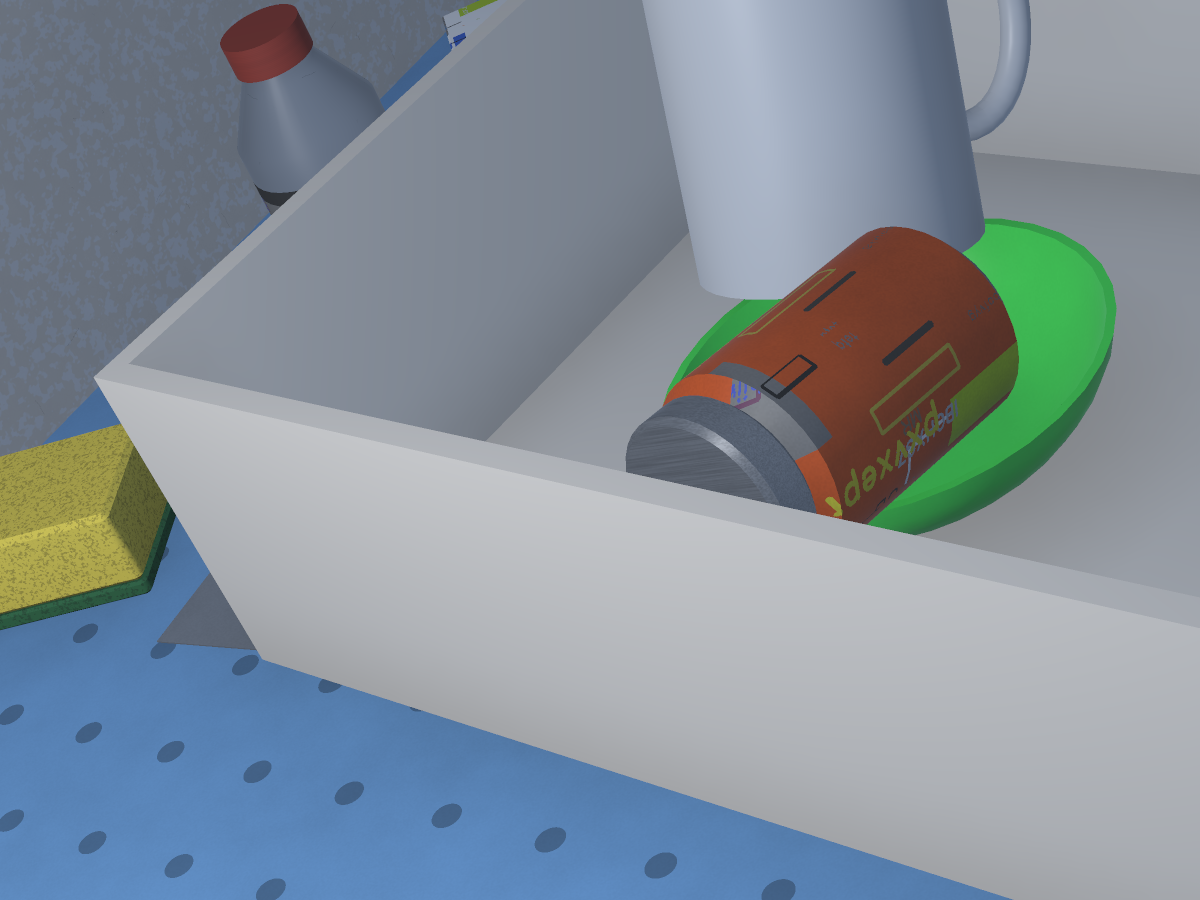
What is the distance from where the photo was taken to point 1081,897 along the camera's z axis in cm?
69.9

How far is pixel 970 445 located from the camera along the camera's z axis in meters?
0.86

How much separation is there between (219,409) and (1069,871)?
0.28 metres

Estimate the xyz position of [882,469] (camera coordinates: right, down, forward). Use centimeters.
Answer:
(7.6, 0.5, 76.7)

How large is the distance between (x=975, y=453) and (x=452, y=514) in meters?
0.18

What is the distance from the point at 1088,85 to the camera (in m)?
0.94

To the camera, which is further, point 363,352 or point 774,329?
point 363,352

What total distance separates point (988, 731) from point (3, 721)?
409 millimetres

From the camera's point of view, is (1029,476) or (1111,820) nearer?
(1111,820)

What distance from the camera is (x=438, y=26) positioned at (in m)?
1.66

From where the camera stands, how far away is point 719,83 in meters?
0.84

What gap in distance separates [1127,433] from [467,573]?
0.674ft

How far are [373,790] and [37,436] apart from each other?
652mm

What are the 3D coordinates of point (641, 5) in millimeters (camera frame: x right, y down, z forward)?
(15, -156, 997)

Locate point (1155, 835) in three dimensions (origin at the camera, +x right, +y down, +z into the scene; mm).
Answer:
(129, 90, 659)

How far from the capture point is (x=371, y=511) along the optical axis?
0.80 meters

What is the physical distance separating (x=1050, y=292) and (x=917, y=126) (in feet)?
0.24

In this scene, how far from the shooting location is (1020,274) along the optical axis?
0.89 m

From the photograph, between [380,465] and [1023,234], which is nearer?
[380,465]

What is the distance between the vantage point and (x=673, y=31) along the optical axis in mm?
846

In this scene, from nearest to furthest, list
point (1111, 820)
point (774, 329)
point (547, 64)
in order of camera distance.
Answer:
point (1111, 820)
point (774, 329)
point (547, 64)

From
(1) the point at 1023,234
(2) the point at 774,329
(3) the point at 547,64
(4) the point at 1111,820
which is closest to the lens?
(4) the point at 1111,820

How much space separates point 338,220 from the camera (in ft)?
2.99
